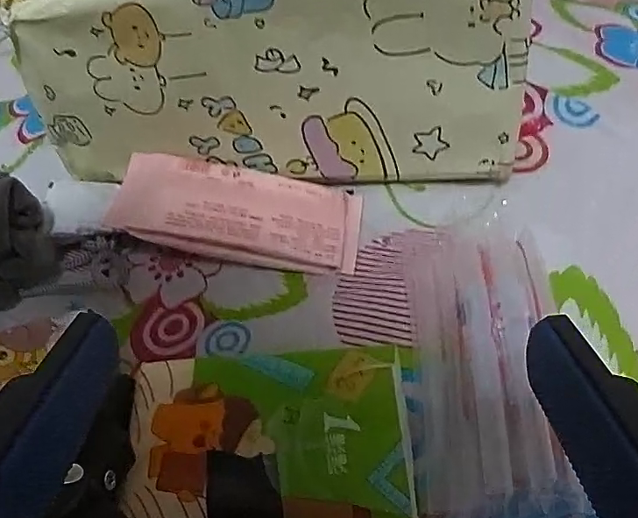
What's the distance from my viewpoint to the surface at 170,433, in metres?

0.129m from the camera.

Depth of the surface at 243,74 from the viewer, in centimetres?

Its depth is about 17.7cm.

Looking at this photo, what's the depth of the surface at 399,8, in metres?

That's 0.155m.

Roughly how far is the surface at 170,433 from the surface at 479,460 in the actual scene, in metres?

approx 0.078m

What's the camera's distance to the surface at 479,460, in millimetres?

129mm, roughly.

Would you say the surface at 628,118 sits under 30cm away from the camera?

Yes

